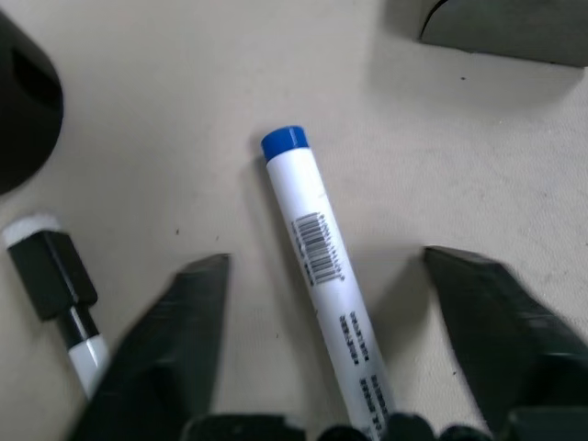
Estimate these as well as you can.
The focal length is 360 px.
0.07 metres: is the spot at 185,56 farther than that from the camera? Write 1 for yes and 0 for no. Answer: 1
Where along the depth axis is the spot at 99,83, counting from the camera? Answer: 0.11 metres
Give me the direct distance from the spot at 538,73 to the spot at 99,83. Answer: 0.13 metres
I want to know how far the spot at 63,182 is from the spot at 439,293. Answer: 0.11 metres
